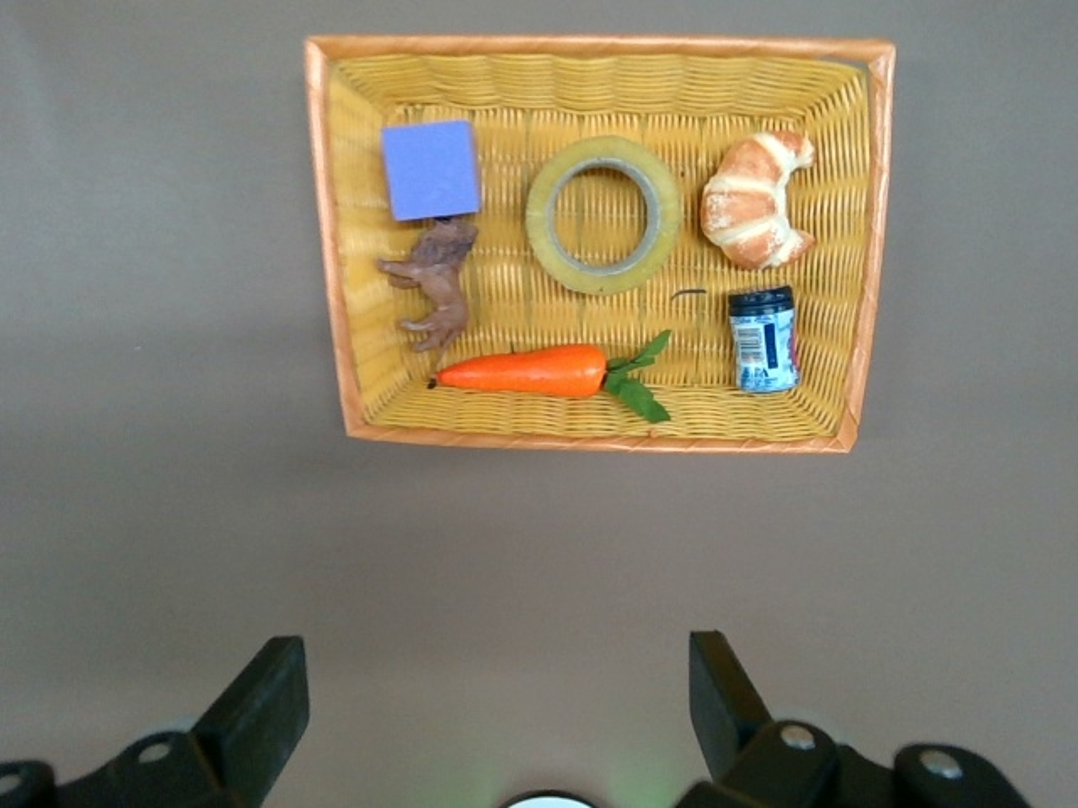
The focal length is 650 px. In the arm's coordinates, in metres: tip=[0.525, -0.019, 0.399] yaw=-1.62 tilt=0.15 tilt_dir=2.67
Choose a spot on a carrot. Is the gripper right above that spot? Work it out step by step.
Carrot: pixel (575, 371)
Spot straight below the gripper: (552, 366)
Error right in the picture ~ 0.018 m
Error up in the picture ~ -0.003 m
Picture right, in the arm's axes = (cos(yaw), sin(yaw)) = (cos(-1.62), sin(-1.62)) = (-0.049, -0.999)
Picture up, in the arm's axes = (-sin(yaw), cos(yaw)) = (0.999, -0.049)
Move = error right * picture right + error up * picture up = 0.018 * (-0.049, -0.999) + (-0.003) * (0.999, -0.049) = (-0.004, -0.018) m
New position = tip + move = (0.525, -0.019) + (-0.004, -0.018) = (0.521, -0.037) m
Length of the move = sqrt((-0.004)**2 + (-0.018)**2) = 0.018 m
Lined up (within 0.02 m)? 0.018 < 0.02, so yes
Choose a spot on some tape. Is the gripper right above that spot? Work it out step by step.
Tape: pixel (624, 155)
Spot straight below the gripper: (552, 366)
Error right in the picture ~ 0.051 m
Error up in the picture ~ 0.155 m
Picture right, in the arm's axes = (cos(yaw), sin(yaw)) = (cos(-1.62), sin(-1.62)) = (-0.049, -0.999)
Picture up, in the arm's axes = (-sin(yaw), cos(yaw)) = (0.999, -0.049)
Move = error right * picture right + error up * picture up = 0.051 * (-0.049, -0.999) + 0.155 * (0.999, -0.049) = (0.152, -0.059) m
New position = tip + move = (0.525, -0.019) + (0.152, -0.059) = (0.677, -0.078) m
Length of the move = sqrt(0.152**2 + (-0.059)**2) = 0.163 m
Lined up (within 0.02 m)? 0.163 >= 0.02, so no
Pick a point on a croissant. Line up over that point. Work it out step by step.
Croissant: pixel (743, 211)
Spot straight below the gripper: (552, 366)
Error right in the picture ~ 0.138 m
Error up in the picture ~ 0.117 m
Picture right, in the arm's axes = (cos(yaw), sin(yaw)) = (cos(-1.62), sin(-1.62)) = (-0.049, -0.999)
Picture up, in the arm's axes = (-sin(yaw), cos(yaw)) = (0.999, -0.049)
Move = error right * picture right + error up * picture up = 0.138 * (-0.049, -0.999) + 0.117 * (0.999, -0.049) = (0.110, -0.144) m
New position = tip + move = (0.525, -0.019) + (0.110, -0.144) = (0.635, -0.163) m
Length of the move = sqrt(0.110**2 + (-0.144)**2) = 0.181 m
Lined up before the move (within 0.02 m)? 0.181 >= 0.02, so no
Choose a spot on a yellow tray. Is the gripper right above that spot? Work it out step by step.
Yellow tray: pixel (683, 96)
Spot straight below the gripper: (552, 366)
Error right in the picture ~ 0.095 m
Error up in the picture ~ 0.198 m
Picture right, in the arm's axes = (cos(yaw), sin(yaw)) = (cos(-1.62), sin(-1.62)) = (-0.049, -0.999)
Picture up, in the arm's axes = (-sin(yaw), cos(yaw)) = (0.999, -0.049)
Move = error right * picture right + error up * picture up = 0.095 * (-0.049, -0.999) + 0.198 * (0.999, -0.049) = (0.193, -0.105) m
New position = tip + move = (0.525, -0.019) + (0.193, -0.105) = (0.718, -0.124) m
Length of the move = sqrt(0.193**2 + (-0.105)**2) = 0.220 m
Lined up (within 0.02 m)? 0.220 >= 0.02, so no
